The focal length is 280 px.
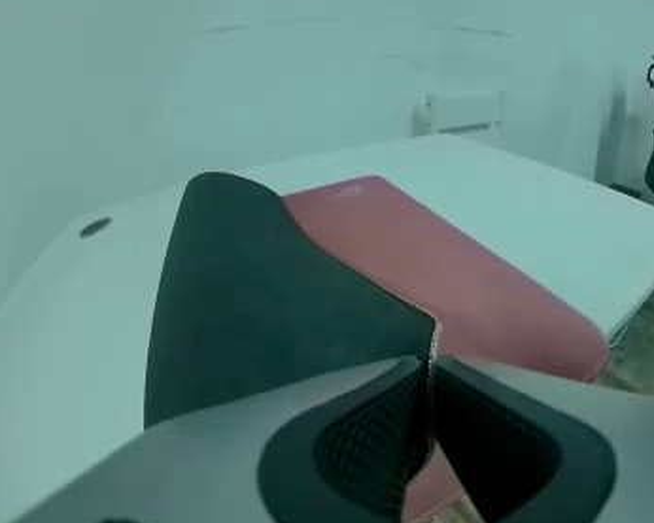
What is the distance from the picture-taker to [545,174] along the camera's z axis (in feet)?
1.158

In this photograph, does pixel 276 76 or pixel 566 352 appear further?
pixel 276 76

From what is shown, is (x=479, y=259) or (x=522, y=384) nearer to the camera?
(x=522, y=384)

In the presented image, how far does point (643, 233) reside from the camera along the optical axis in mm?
191

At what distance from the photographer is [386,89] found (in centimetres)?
72.5

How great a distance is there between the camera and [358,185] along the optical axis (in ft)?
1.361

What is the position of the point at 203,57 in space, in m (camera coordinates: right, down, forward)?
(-0.316, -0.450, 0.577)

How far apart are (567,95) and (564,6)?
0.442m

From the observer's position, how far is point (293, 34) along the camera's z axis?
0.597 meters

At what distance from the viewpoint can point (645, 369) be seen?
59.8 centimetres

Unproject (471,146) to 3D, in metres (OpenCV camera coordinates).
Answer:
(0.302, -0.249, 0.525)

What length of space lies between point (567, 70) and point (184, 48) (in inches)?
60.42

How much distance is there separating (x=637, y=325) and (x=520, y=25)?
1352mm

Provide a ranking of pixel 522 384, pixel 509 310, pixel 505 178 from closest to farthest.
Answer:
pixel 522 384 < pixel 509 310 < pixel 505 178

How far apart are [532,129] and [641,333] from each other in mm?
1025

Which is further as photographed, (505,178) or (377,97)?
(377,97)

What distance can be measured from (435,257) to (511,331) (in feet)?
0.327

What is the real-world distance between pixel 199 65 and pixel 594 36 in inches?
71.05

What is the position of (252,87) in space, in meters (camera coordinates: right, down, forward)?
(-0.203, -0.411, 0.643)

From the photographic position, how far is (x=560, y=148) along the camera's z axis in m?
1.058

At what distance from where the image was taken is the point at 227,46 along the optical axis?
22.72 inches

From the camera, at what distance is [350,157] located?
567 millimetres

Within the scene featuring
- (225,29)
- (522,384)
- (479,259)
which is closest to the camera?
(522,384)
